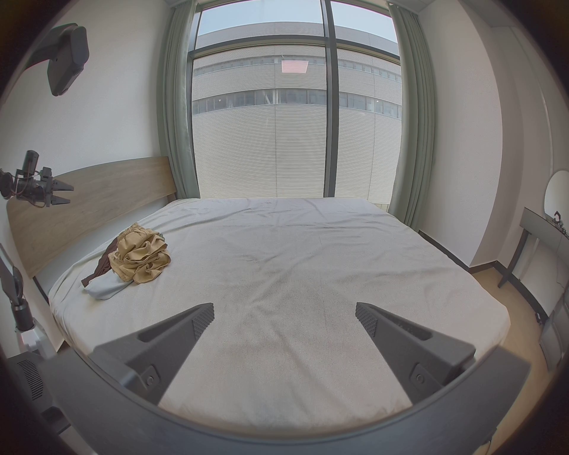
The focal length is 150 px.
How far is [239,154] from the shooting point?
1.41 m

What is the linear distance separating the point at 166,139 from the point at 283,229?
149.7cm

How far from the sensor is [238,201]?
4.216 feet

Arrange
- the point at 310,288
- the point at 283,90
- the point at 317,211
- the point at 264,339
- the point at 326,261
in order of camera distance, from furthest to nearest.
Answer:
the point at 283,90, the point at 317,211, the point at 326,261, the point at 310,288, the point at 264,339

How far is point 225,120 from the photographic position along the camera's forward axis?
1272mm

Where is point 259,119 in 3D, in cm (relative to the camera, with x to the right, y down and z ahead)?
(-23.6, -104.1, 128.1)

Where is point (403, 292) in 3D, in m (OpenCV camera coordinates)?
(0.356, 0.194, 0.368)

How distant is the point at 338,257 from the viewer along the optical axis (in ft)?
1.82

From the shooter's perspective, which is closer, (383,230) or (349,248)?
(349,248)

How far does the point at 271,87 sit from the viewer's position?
1.15 m

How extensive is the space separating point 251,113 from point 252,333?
1.67m

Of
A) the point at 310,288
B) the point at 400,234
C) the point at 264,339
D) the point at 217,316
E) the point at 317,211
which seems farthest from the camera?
the point at 317,211

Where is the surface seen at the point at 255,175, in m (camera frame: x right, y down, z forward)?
(-0.285, -0.531, 1.487)

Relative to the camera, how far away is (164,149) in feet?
3.94

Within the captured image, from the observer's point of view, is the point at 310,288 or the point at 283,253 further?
the point at 283,253

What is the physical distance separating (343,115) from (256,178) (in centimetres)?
103.9

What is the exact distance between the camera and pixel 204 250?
23.90 inches

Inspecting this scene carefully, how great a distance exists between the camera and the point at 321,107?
122.9 centimetres

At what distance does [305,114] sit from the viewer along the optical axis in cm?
126.1

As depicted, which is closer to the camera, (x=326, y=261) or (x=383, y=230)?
(x=326, y=261)

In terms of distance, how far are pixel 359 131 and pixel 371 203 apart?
27.27 inches

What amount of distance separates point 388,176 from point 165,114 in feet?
7.63

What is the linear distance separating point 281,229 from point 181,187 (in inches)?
50.43
